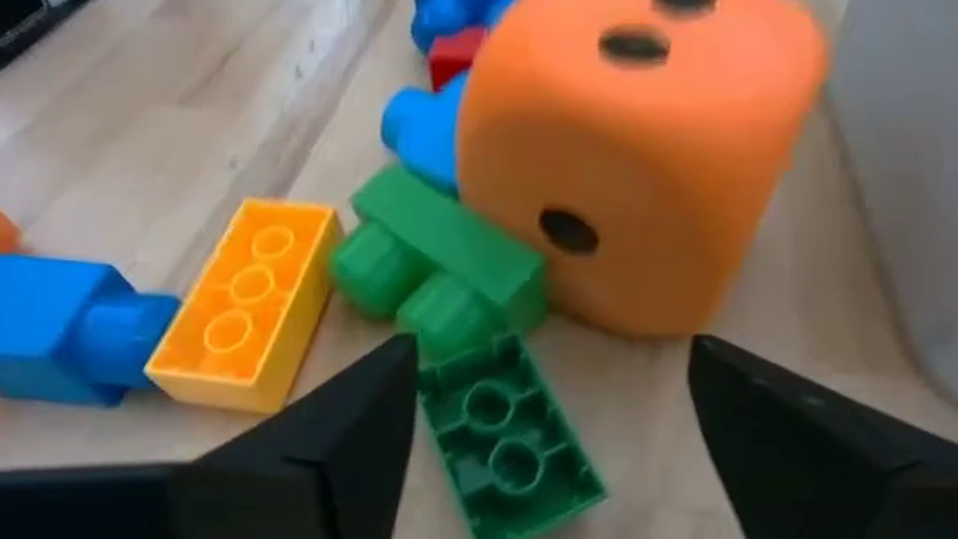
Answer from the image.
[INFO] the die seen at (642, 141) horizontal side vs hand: right
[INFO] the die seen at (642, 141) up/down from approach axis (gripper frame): up: 3.9 cm
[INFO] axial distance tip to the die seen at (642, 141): 2.2 cm
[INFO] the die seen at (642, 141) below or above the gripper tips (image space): above
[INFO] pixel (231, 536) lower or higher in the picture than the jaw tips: lower
